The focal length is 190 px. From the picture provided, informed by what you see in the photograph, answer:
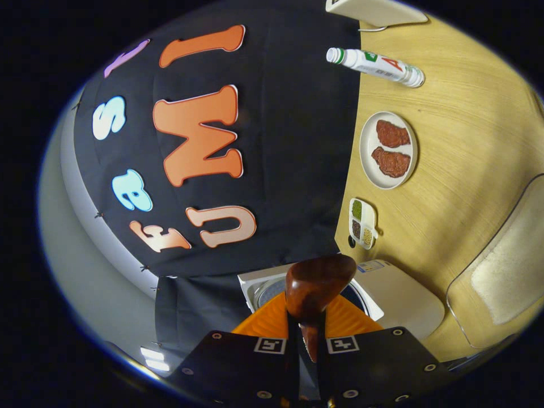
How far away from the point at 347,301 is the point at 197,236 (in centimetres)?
79.8

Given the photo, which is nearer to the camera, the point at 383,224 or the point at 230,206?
the point at 383,224

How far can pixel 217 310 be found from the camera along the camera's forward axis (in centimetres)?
94.9

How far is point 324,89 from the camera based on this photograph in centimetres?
46.6

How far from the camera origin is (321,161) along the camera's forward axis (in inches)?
25.85

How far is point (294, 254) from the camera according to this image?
91.2 cm

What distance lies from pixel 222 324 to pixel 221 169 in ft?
3.452

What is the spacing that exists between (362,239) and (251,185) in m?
0.463

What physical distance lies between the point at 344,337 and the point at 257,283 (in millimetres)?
346

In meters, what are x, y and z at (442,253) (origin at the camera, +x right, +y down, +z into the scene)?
(0.321, 0.111, 0.221)

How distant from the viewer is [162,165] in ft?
1.944

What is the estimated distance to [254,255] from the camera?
2.903 ft

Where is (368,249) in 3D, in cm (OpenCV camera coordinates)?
(31.3, 17.1, 52.2)

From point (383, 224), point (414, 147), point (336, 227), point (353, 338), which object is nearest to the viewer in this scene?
point (353, 338)

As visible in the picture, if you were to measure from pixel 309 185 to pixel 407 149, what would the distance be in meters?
0.453

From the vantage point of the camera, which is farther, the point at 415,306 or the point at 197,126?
the point at 197,126

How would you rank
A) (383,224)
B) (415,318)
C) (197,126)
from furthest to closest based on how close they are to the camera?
(197,126), (383,224), (415,318)

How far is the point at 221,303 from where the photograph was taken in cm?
97.3

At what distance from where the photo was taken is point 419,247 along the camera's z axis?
29.2cm

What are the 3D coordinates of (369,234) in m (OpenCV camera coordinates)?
(0.303, 0.109, 0.503)

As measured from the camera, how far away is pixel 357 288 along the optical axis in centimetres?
29.1

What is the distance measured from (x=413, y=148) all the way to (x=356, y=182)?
0.329m

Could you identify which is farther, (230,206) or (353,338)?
(230,206)
